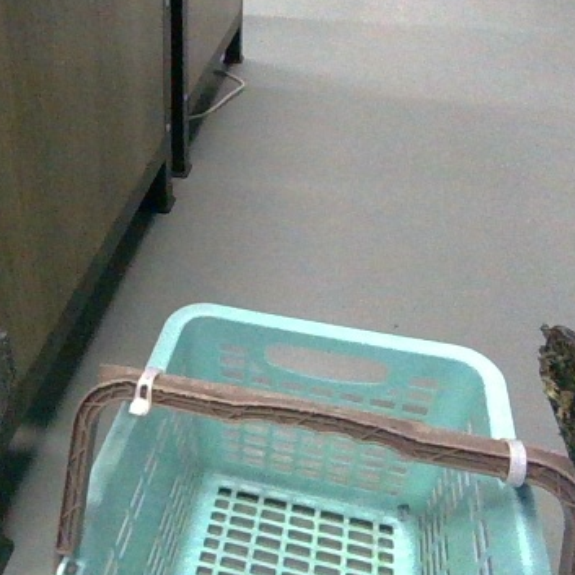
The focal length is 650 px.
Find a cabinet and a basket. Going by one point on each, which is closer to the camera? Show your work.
Cabinet: pixel (8, 57), depth ~ 48.8 cm
Basket: pixel (220, 359), depth ~ 60.5 cm
Compare the depths: 48.8 < 60.5
Closer to the camera: cabinet
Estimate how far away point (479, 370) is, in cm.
52.1
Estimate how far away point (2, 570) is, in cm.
53.8
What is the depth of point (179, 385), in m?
0.368
